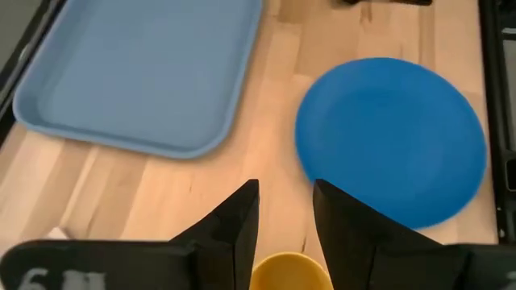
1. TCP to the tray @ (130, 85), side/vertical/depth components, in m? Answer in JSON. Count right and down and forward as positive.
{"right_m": -0.228, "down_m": -0.005, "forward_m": 0.344}
